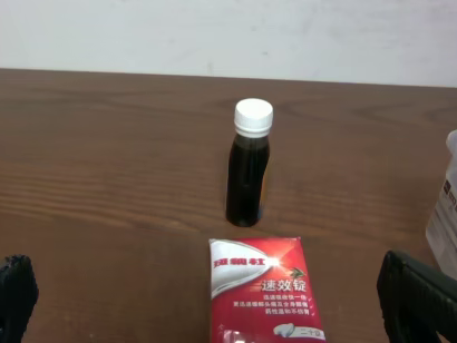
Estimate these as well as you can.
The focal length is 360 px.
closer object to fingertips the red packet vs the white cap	the red packet
